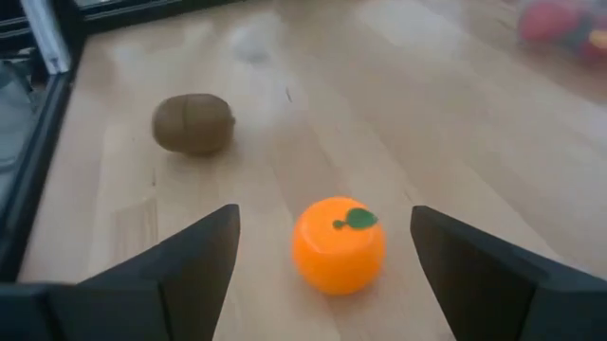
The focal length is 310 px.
To place the red fruit at (551, 17) at the toy orange at (338, 235), which direction across the image would it travel, left or right? -> left
quick depth q: does the toy orange at (338, 235) need to go farther from the cam or closer to the cam to get to the red fruit at (551, 17)? -> farther
Can you confirm whether the toy orange at (338, 235) is wider than 2 centimeters? -> yes
To get to the red fruit at (551, 17), what vertical direction in the photo does the toy orange at (338, 235) need to move in? -> up
